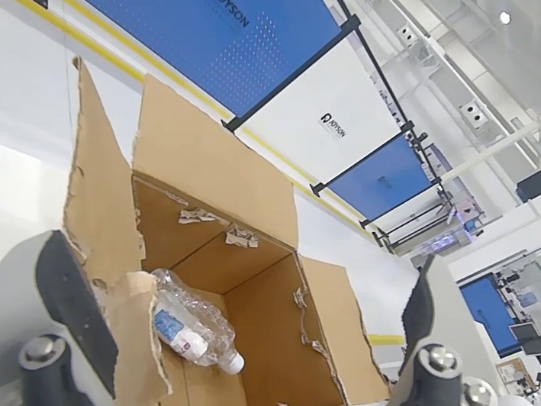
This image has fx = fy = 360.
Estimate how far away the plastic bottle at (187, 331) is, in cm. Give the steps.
Physical size ≈ 7.3 cm
Opposite edges: (174, 349), (210, 303)
Size in the image = √((210 − 174)² + (349 − 303)²) = 58 px
Depth = focal length × physical size / size in the image = 360 × 7.3 / 58 = 45.3 cm
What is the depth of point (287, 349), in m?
0.519
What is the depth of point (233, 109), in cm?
273.6
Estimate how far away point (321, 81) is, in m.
2.681
